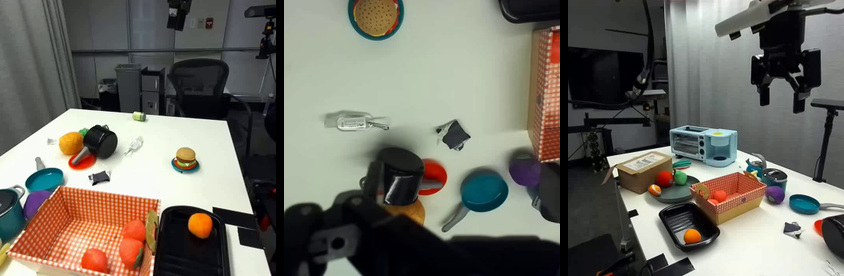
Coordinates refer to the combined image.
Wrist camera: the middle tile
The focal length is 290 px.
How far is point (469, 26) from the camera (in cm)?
54.4
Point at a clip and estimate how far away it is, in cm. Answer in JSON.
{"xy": [379, 126], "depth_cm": 63.0}
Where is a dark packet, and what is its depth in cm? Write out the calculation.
Position in the image: (455, 135)
Edges: (442, 142), (462, 127)
Size in the image = √((462 - 442)² + (142 - 127)²) = 25 px
Real size ≈ 5.7 cm
Depth = focal length × real size / size in the image = 290 × 5.7 / 25 = 66.1 cm
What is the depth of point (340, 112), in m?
0.611
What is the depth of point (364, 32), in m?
0.522
